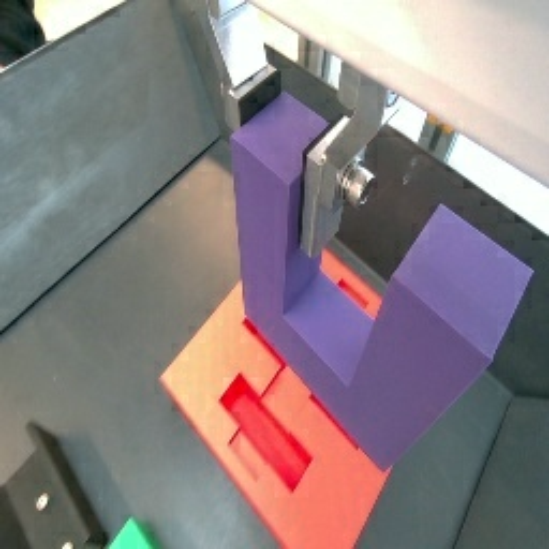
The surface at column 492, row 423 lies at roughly 40.0cm from the camera.
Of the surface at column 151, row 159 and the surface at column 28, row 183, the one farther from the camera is the surface at column 151, row 159.
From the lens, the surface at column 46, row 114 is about 47.2cm away.
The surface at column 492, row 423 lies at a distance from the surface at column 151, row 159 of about 56.0cm.
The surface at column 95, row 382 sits 42.5cm from the camera.
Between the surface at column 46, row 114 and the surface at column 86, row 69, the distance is 8.0cm.
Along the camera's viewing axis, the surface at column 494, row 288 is 9.5cm out.
